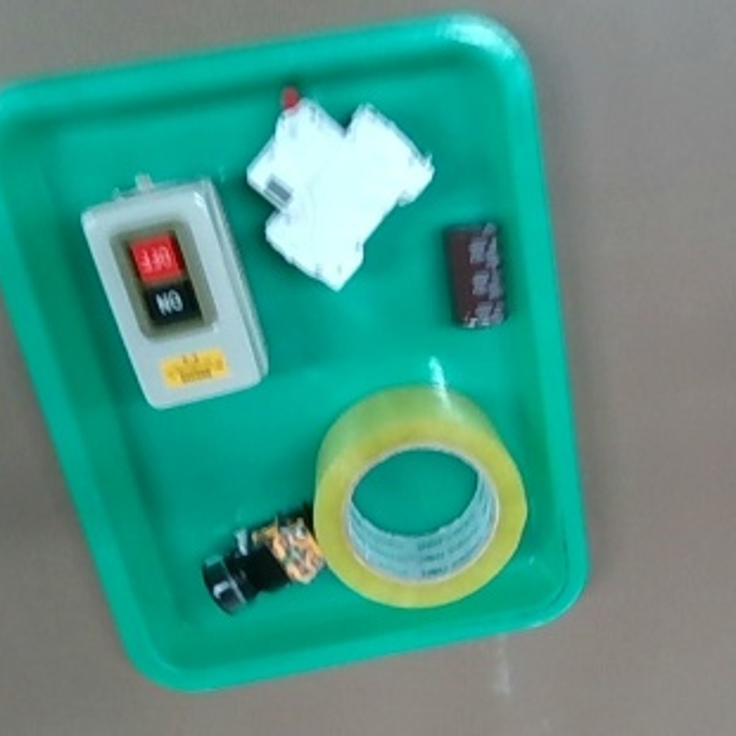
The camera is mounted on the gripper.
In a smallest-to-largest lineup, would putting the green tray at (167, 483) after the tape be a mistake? no
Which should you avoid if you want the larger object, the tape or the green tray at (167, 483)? the tape
